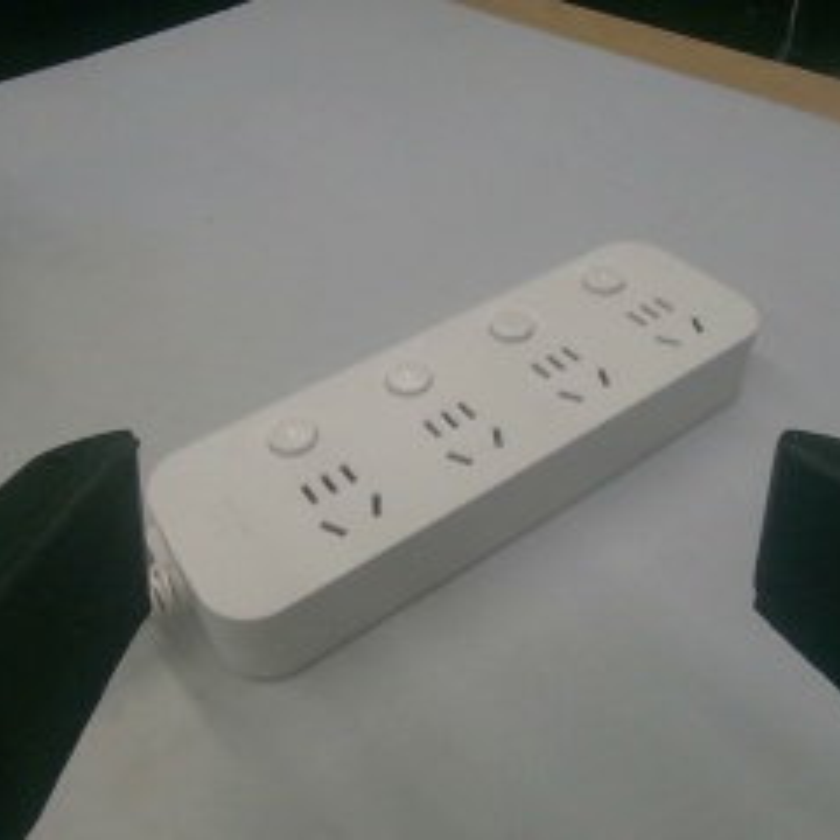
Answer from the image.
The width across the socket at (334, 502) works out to 0.072 m.
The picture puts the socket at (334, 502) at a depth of 0.209 m.
